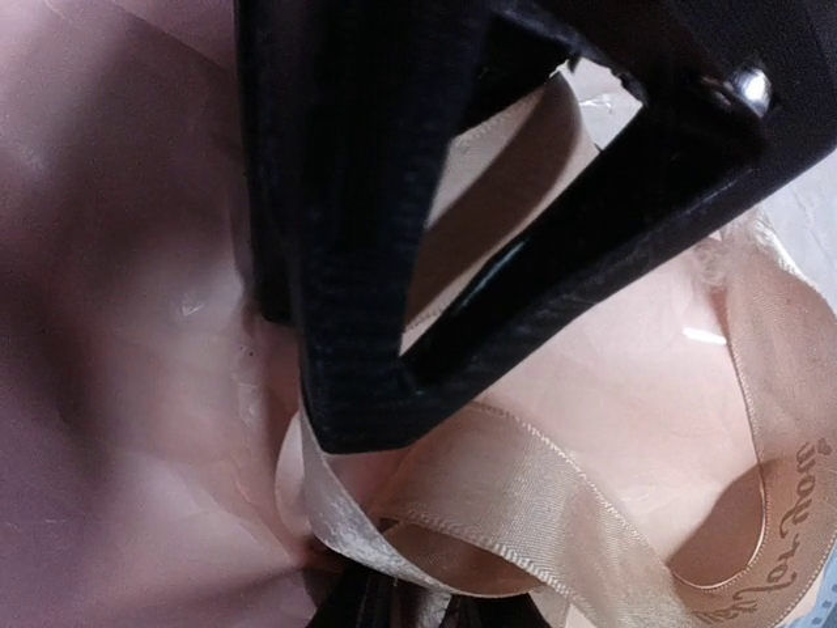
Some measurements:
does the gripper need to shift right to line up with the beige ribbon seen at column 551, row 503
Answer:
yes
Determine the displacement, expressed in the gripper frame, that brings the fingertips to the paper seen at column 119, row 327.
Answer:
left 7 centimeters, up 5 centimeters, forward 1 centimeter
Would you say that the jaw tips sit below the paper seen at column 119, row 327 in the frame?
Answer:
yes
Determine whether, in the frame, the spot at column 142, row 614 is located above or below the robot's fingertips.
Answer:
below
